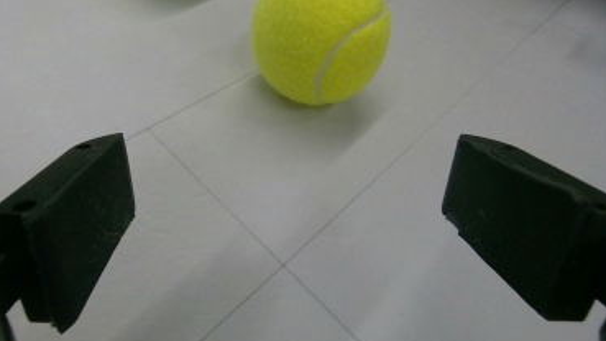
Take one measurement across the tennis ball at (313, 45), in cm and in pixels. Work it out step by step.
Physical size: about 6.1 cm
Edge pixels: (252, 45), (386, 45)
Apparent size = 386 - 252 = 134 px
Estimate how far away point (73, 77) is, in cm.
18.6
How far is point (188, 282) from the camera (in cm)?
13.0
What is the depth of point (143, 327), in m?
0.12
